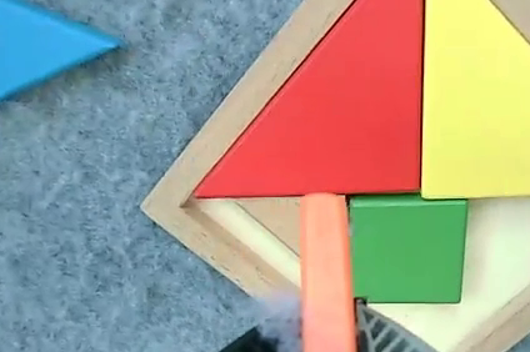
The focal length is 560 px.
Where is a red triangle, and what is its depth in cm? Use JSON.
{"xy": [338, 131], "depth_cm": 15.9}
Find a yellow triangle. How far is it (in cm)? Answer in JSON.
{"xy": [508, 130], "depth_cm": 15.7}
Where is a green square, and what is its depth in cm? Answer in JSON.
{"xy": [408, 237], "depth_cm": 17.1}
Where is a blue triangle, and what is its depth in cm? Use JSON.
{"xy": [33, 44], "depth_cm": 15.3}
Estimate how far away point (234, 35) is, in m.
0.159
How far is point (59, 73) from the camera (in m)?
0.157
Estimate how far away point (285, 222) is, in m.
0.172
